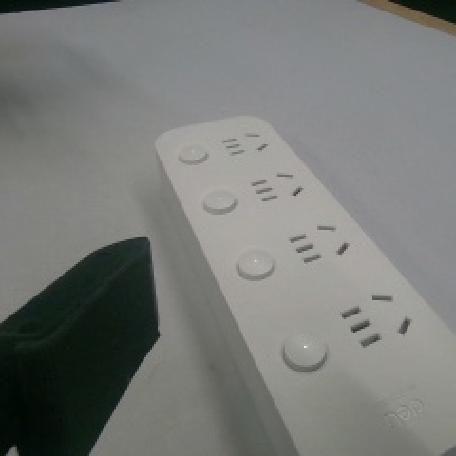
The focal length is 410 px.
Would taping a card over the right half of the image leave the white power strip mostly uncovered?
no
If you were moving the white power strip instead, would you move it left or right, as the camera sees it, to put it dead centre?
left
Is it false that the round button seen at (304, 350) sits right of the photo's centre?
no
